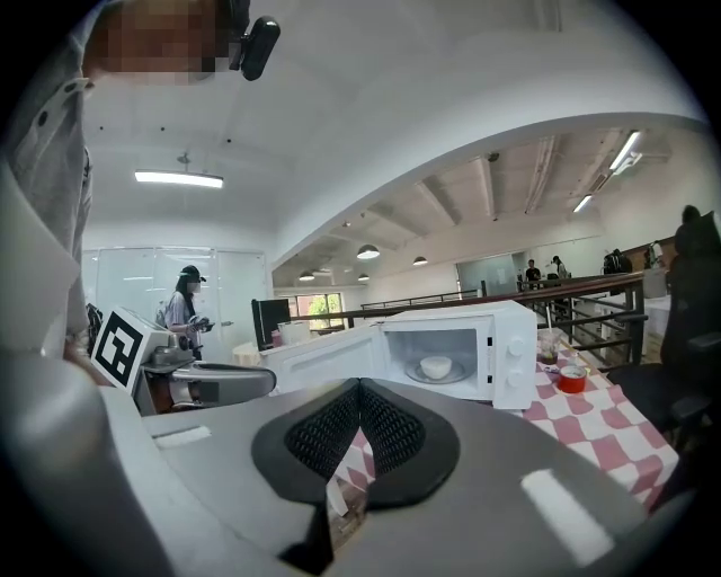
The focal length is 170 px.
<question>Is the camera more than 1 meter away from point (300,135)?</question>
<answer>yes</answer>
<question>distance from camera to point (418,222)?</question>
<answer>about 4.72 meters</answer>
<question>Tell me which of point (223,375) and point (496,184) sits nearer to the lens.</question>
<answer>point (223,375)</answer>
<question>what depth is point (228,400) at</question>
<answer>about 0.11 meters</answer>
